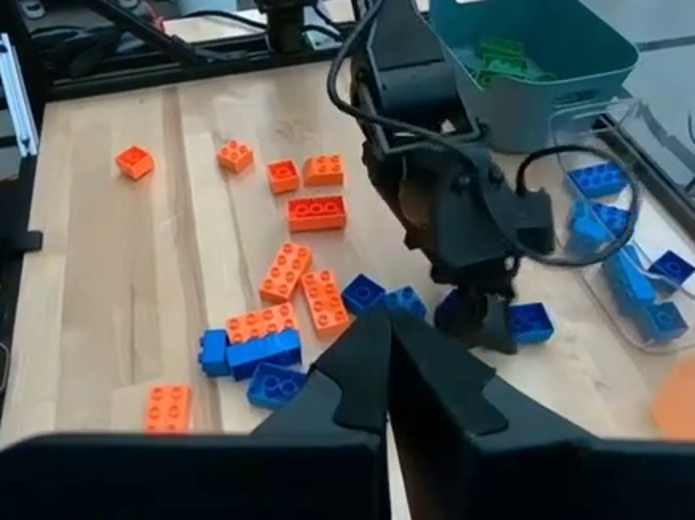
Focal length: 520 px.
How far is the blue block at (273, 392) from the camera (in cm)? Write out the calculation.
Physical size: about 3.5 cm
Endpoints: (269, 409), (281, 367)
Size in pixels = sqrt((281 - 269)^2 + (409 - 367)^2) = 44 px
Depth = focal length * physical size / size in pixels = 520 * 3.5 / 44 = 41.4 cm
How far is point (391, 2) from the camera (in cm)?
38.3
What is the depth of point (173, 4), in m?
2.64
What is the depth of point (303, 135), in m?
0.69
